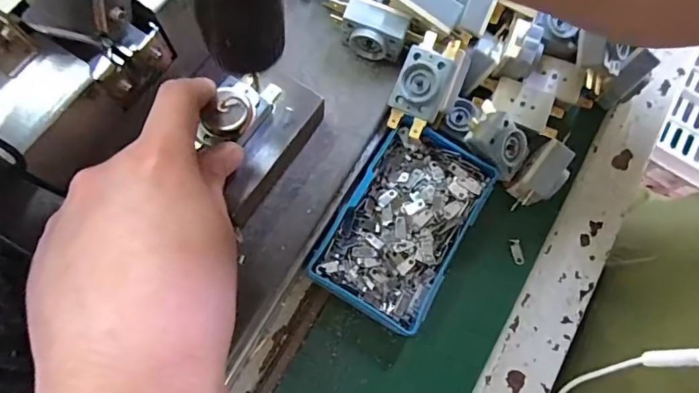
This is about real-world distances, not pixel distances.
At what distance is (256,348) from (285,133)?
0.126m

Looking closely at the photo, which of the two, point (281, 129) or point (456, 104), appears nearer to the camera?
point (281, 129)

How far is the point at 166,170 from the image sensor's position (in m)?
0.173

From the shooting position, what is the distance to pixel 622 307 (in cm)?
29.0

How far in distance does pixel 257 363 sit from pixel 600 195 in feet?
0.803

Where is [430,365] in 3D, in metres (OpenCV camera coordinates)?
(0.048, 0.101, 0.282)

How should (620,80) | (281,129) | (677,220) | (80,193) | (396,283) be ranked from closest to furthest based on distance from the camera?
(80,193)
(281,129)
(396,283)
(620,80)
(677,220)

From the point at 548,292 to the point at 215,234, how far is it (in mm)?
219

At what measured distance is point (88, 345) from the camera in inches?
5.33

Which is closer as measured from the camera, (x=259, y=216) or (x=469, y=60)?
(x=259, y=216)

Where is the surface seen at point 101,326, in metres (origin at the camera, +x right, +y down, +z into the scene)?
(-0.072, 0.038, 0.138)

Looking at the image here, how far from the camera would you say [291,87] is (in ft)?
0.833

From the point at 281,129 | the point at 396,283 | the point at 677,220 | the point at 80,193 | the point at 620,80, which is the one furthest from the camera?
the point at 677,220

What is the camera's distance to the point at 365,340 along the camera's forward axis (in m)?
0.284

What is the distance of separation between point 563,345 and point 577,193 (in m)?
0.100

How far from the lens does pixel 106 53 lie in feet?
0.664

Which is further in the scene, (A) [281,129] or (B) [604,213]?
(B) [604,213]

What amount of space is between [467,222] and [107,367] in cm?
20.7

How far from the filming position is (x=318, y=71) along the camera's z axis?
0.290m

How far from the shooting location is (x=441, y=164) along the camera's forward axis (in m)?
0.297

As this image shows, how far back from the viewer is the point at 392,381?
27.8 centimetres

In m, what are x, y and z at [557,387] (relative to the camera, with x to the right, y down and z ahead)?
(0.125, 0.115, 0.284)

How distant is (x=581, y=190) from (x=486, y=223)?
0.070 meters
